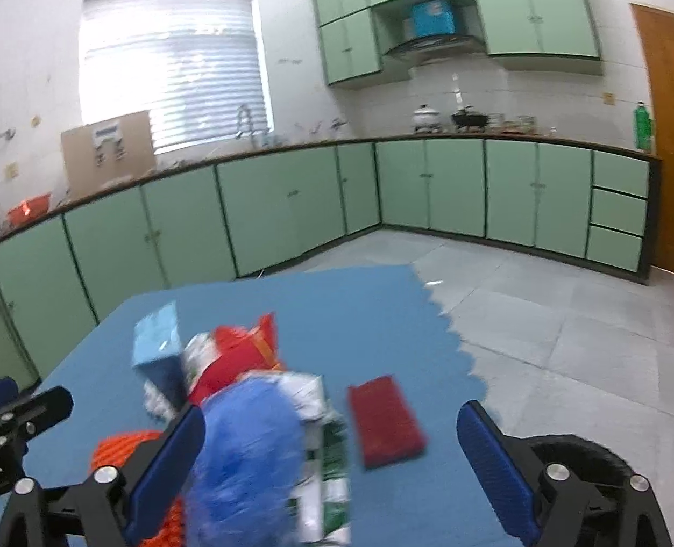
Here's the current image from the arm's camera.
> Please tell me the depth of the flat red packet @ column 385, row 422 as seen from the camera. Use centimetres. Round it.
approx. 23 centimetres
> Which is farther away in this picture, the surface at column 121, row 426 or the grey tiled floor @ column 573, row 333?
the grey tiled floor @ column 573, row 333
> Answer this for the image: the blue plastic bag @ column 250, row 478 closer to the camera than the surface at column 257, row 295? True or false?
true
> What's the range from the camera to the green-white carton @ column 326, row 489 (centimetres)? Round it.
approx. 18 centimetres
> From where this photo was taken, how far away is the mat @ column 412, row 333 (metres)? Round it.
approx. 0.34 metres
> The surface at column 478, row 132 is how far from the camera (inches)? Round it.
approx. 81 inches
